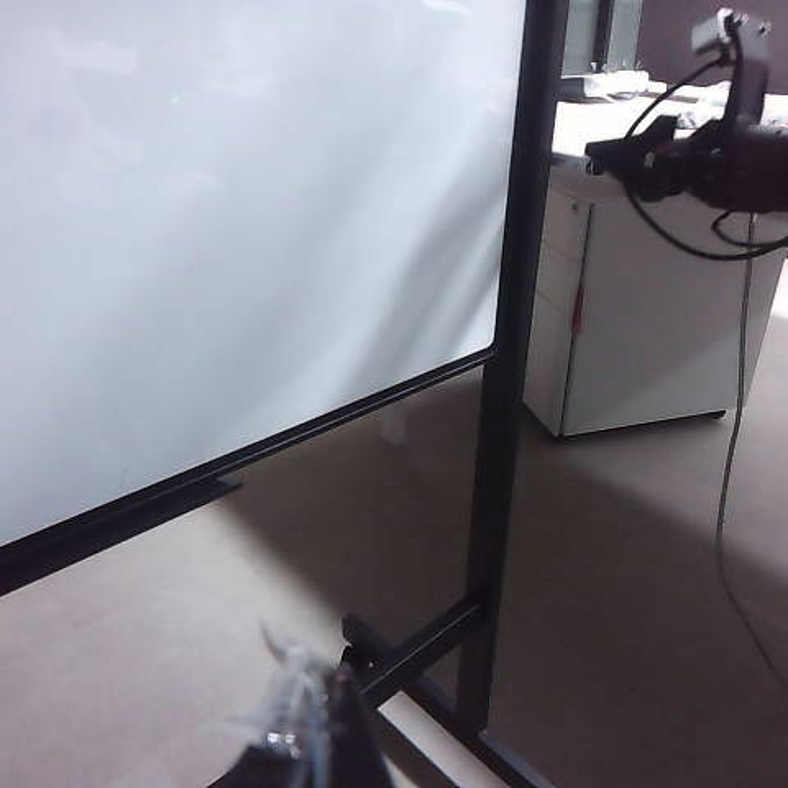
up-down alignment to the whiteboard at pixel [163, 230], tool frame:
Down: 5.0 cm.
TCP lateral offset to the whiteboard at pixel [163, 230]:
Left: 13.2 cm.
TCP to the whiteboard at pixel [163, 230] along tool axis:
37.2 cm.
